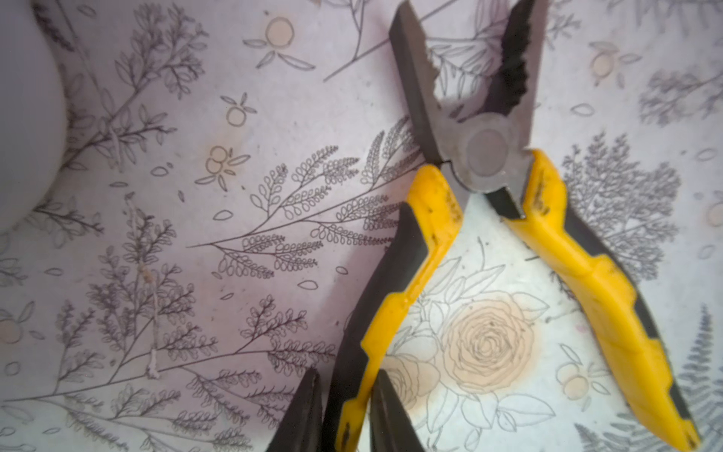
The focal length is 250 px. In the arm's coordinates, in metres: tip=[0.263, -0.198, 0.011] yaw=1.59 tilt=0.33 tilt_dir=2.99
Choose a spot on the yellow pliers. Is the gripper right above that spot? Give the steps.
Yellow pliers: at (478, 156)
Going straight down, the gripper lands at: (353, 377)
Offset right in the picture ≈ 0.034 m
Offset up in the picture ≈ 0.073 m
Picture right, in the arm's axes = (cos(yaw), sin(yaw)) = (cos(1.59), sin(1.59)) = (-0.019, 1.000)
Picture up, in the arm's axes = (-sin(yaw), cos(yaw)) = (-1.000, -0.019)
Move = offset right · picture right + offset up · picture up = 0.034 · (-0.019, 1.000) + 0.073 · (-1.000, -0.019) = (-0.074, 0.033) m
New position = tip + move = (0.263, -0.198) + (-0.074, 0.033) = (0.189, -0.165) m
Length of the move = √((-0.074)² + 0.033²) = 0.081 m
Lined up (within 0.02 m)? 0.081 ≥ 0.02, so no
